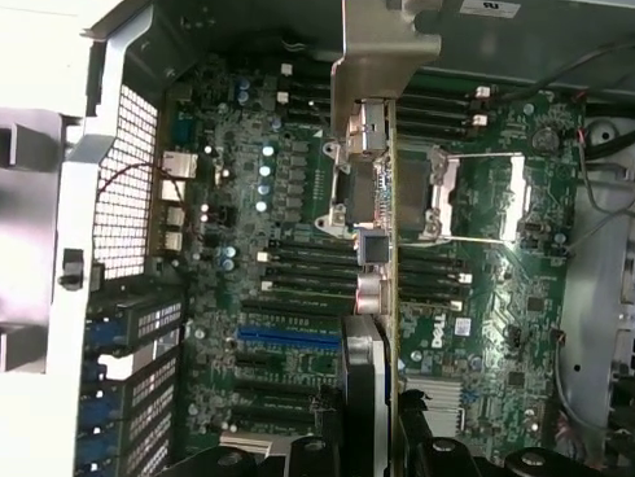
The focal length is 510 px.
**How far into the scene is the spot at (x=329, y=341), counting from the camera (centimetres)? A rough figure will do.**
Close to 38 cm.

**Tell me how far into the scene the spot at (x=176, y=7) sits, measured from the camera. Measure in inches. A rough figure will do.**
Roughly 11 in from the viewpoint.

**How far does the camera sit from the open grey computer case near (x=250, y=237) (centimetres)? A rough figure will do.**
Estimated at 39 cm.

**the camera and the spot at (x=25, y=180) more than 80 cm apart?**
No

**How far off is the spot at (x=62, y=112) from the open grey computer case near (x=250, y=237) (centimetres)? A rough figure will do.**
Around 18 cm.

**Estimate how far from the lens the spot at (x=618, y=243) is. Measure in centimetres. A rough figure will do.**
Looks like 39 cm.

